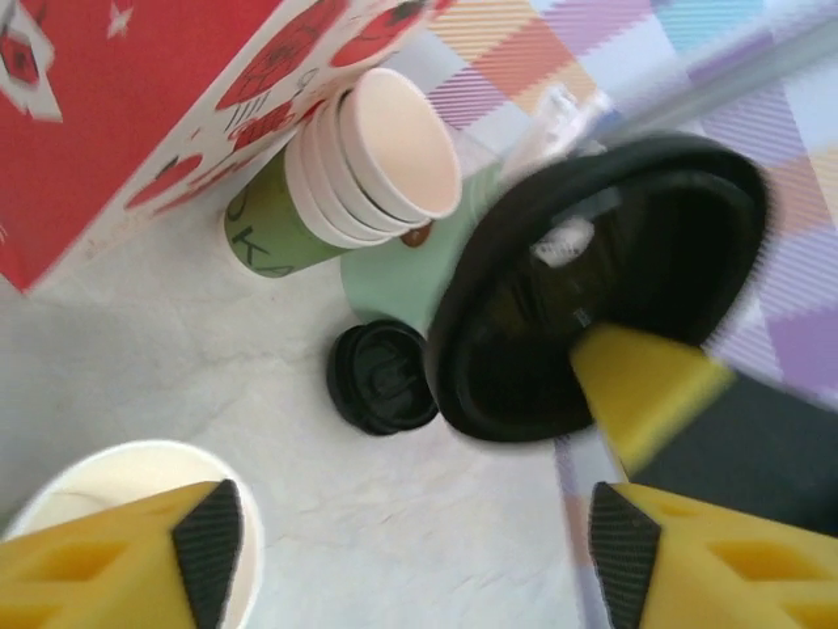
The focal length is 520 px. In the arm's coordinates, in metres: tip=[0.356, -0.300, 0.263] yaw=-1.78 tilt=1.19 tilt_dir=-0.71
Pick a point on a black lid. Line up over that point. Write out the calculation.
Black lid: pixel (380, 392)
Spot straight below the gripper: (8, 561)
Offset right in the picture ≈ 0.200 m
Offset up in the picture ≈ 0.126 m
Picture right, in the arm's axes = (cos(yaw), sin(yaw)) = (cos(-1.78), sin(-1.78)) = (-0.208, -0.978)
Picture up, in the arm's axes = (-sin(yaw), cos(yaw)) = (0.978, -0.208)
Move = offset right × picture right + offset up × picture up = 0.200 × (-0.208, -0.978) + 0.126 × (0.978, -0.208) = (0.082, -0.222) m
Goal = tip + move = (0.356, -0.300) + (0.082, -0.222) = (0.438, -0.522) m
Length of the move = √(0.082² + (-0.222)²) = 0.237 m
Lined up before moving (within 0.02 m)? 0.237 ≥ 0.02, so no
